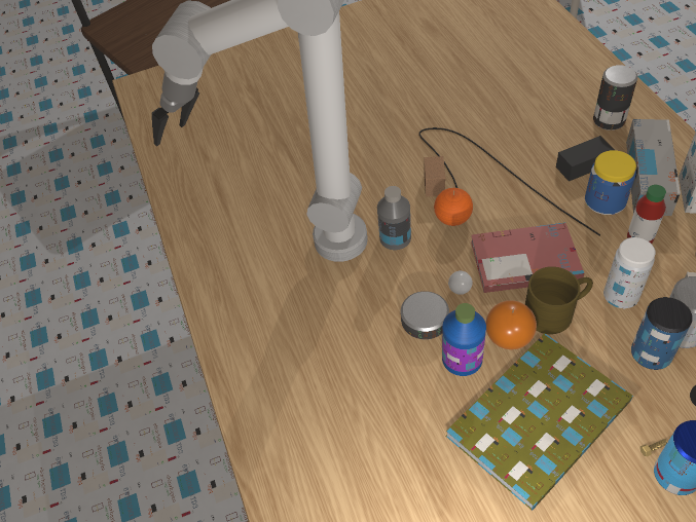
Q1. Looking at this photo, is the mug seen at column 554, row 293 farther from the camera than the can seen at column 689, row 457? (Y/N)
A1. Y

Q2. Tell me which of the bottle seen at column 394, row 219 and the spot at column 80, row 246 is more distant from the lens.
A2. The spot at column 80, row 246

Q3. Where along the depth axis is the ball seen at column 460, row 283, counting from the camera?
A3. ~1.32 metres

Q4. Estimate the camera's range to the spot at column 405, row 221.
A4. ~1.37 metres

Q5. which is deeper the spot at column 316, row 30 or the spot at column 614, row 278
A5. The spot at column 614, row 278

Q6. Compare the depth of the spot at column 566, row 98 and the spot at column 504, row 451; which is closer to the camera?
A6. The spot at column 504, row 451

